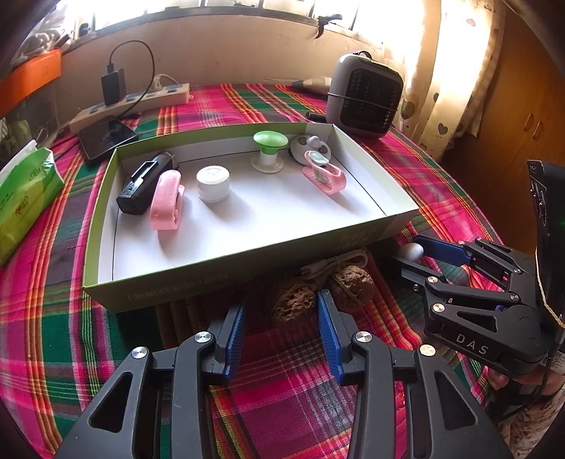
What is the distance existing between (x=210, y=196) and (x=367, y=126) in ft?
0.890

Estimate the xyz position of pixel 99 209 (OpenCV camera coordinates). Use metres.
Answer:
(-0.124, -0.021, 0.108)

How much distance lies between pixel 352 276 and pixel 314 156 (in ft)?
0.423

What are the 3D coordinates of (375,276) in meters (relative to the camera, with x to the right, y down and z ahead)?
(0.071, 0.028, 0.154)

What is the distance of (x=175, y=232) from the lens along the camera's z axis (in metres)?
0.145

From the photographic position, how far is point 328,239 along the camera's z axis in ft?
0.420

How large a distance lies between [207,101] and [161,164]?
247 millimetres

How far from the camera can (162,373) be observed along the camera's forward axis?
62 millimetres

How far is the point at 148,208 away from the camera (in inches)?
5.97

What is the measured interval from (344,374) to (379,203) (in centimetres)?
17.6

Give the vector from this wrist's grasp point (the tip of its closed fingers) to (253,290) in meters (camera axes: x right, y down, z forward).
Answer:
(-0.017, -0.004, 0.001)

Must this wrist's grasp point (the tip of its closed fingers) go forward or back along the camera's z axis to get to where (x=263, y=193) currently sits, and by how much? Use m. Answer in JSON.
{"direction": "forward", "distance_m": 0.054}

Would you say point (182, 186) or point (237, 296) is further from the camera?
point (182, 186)

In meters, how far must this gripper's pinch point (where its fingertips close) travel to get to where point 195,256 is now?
0.063

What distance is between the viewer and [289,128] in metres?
0.215

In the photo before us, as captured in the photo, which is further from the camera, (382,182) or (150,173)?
(382,182)

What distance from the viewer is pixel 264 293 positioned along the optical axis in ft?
0.404

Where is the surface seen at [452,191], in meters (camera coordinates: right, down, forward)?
(0.293, -0.083, 0.283)

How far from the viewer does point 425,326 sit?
9.6 centimetres

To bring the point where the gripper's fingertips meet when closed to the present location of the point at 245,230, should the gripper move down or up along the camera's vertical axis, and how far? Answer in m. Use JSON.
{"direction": "up", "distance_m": 0.042}

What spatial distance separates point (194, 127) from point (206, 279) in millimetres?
230

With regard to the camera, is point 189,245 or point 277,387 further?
point 189,245

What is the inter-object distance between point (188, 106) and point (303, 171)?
25.6cm

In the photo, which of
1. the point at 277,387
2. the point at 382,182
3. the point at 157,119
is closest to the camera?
the point at 277,387

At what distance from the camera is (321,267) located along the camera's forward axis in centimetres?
13.5

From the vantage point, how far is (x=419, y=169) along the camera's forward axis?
0.298m

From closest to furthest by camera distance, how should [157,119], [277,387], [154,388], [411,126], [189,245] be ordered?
[154,388] → [277,387] → [189,245] → [157,119] → [411,126]
